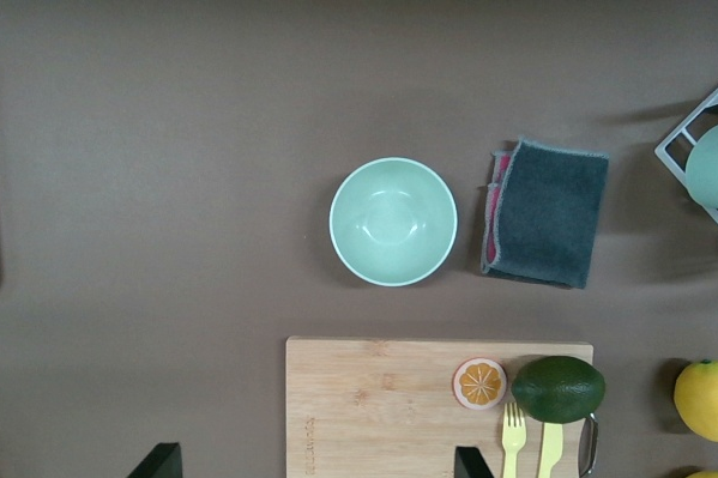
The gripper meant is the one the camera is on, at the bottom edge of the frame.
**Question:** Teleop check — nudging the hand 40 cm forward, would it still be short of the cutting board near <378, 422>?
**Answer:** No.

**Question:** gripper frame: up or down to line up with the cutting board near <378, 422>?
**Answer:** Down.

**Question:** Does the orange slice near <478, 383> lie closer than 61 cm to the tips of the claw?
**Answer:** Yes.

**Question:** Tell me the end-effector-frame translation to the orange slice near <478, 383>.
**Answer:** Right by 14.8 cm, down by 7.9 cm, forward by 32.2 cm.

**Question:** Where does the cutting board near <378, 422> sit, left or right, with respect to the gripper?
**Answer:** Right.

